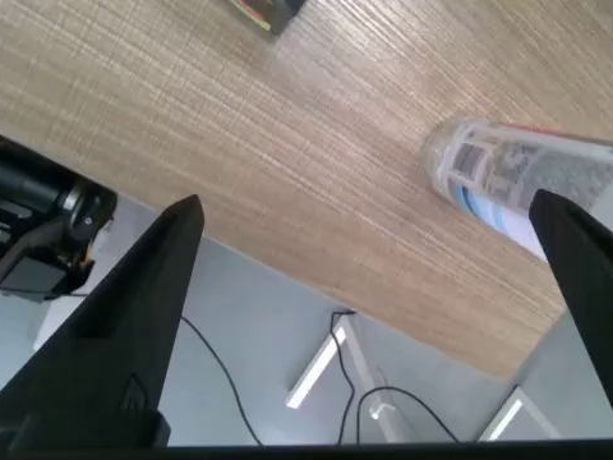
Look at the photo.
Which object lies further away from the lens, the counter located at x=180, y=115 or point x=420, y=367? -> point x=420, y=367
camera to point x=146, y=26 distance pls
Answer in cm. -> 23.5
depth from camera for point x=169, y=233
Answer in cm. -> 10.5
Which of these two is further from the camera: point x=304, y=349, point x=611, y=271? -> point x=304, y=349
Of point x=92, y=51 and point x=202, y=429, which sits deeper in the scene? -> point x=202, y=429
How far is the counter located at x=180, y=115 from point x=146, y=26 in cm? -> 5.0
